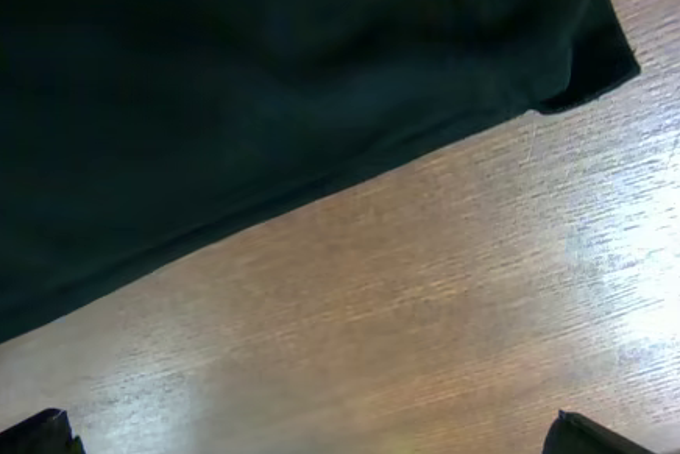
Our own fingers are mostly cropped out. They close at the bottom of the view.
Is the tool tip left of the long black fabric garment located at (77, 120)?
no
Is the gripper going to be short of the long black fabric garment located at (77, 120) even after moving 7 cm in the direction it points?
yes
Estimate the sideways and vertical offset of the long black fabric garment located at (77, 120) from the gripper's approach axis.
10.7 cm left, then 3.1 cm up
